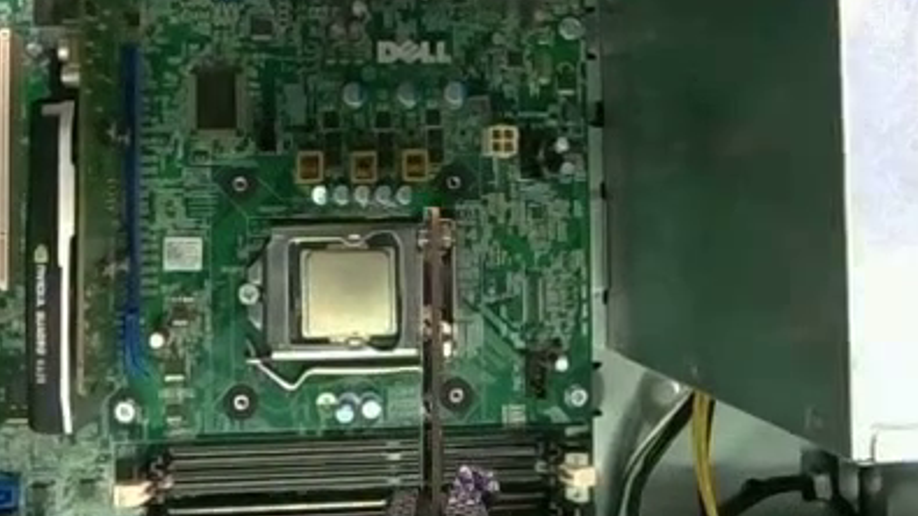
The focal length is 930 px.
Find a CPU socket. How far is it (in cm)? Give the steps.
Pixel: (338, 284)
Endpoints: (336, 224), (336, 361)
Size in pixels = 361 - 224 = 137 px
Real size ≈ 4.7 cm
Depth = focal length · real size / size in pixels = 930 · 4.7 / 137 = 31.9 cm
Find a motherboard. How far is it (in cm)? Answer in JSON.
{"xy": [191, 208], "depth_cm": 32.0}
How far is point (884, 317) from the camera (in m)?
0.193
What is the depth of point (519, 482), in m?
0.322
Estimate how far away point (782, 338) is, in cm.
21.9
